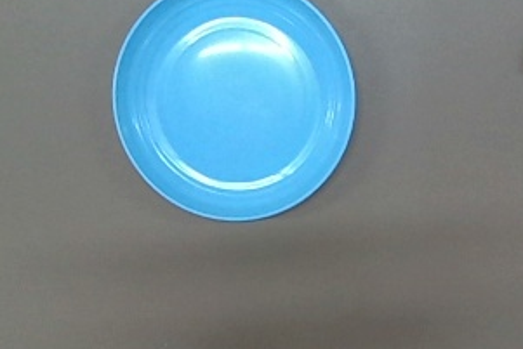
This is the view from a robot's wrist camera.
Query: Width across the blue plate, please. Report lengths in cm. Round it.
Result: I'd put it at 20 cm.
